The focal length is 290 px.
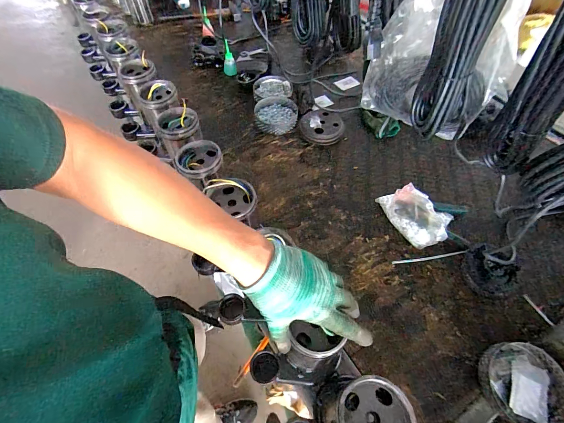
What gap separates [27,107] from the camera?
0.27 m

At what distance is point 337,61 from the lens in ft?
3.58

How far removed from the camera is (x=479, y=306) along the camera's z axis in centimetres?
59.5

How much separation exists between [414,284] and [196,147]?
21.50 inches

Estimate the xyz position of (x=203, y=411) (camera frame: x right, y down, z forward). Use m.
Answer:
(-0.138, 0.354, 0.516)

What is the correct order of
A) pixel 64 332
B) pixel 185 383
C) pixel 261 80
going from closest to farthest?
pixel 64 332 < pixel 185 383 < pixel 261 80

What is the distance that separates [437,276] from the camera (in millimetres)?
634

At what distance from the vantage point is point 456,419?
1.626 ft

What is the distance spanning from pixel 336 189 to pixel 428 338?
39.6cm

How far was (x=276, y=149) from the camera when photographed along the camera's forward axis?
86.0 cm

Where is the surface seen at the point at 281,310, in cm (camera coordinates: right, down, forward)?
(0.0, 11.6, 34.3)

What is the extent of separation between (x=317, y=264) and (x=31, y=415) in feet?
0.94

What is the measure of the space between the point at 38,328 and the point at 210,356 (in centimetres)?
122.5

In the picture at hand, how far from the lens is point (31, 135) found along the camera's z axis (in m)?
0.27

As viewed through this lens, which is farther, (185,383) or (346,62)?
(346,62)

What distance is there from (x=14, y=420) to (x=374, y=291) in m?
0.57

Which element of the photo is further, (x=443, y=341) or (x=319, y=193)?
(x=319, y=193)

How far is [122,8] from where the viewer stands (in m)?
1.25

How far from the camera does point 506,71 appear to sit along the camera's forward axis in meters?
0.40

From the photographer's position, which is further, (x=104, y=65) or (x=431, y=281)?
(x=104, y=65)

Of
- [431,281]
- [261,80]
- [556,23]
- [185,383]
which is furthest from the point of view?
[261,80]

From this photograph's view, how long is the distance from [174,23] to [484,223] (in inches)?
53.75

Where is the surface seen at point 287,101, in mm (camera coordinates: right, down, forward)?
(16, -355, 945)
